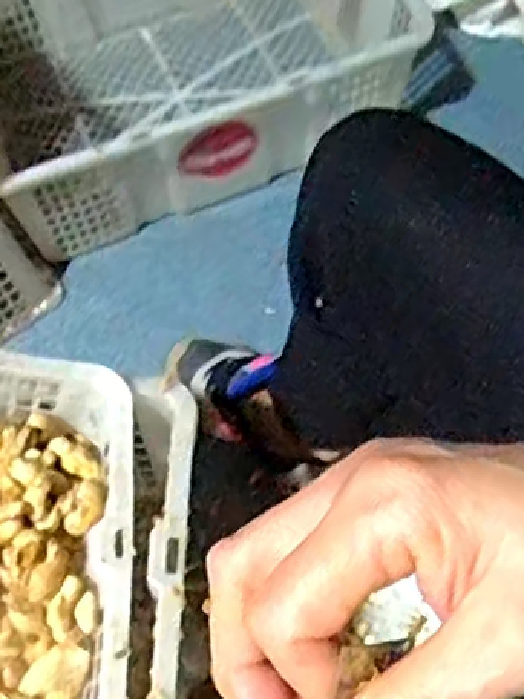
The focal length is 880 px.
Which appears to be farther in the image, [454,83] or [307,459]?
[454,83]

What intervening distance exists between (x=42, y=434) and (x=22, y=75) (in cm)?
65.3

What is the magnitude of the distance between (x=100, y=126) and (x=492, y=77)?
0.458 meters

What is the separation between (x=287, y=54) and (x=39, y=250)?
0.388 meters

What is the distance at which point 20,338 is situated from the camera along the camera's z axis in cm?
93.2

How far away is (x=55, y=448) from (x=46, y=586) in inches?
3.65

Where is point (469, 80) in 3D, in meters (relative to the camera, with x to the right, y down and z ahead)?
(0.241, -0.308, 1.061)

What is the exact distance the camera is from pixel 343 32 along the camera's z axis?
106.3cm

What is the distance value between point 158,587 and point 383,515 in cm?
32.1

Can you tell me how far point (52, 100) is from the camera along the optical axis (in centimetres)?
109.5

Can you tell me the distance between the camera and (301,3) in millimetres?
1133

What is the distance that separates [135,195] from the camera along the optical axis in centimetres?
93.4

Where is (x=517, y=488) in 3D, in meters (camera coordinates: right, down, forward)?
(0.061, 0.033, 0.206)

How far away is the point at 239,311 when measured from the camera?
94.2cm

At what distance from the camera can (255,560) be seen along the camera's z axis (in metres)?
0.228

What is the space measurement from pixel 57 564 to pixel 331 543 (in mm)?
318

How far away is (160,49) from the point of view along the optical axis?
3.544 feet

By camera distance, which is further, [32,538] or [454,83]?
[454,83]

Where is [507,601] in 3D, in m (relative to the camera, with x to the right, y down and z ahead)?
(0.056, 0.058, 0.195)

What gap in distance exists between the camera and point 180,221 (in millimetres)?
1000

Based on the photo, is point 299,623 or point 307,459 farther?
point 307,459

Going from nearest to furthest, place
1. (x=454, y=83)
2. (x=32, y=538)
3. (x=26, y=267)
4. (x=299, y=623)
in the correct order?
(x=299, y=623) < (x=32, y=538) < (x=26, y=267) < (x=454, y=83)

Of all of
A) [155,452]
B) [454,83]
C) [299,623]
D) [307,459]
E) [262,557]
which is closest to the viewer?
[299,623]
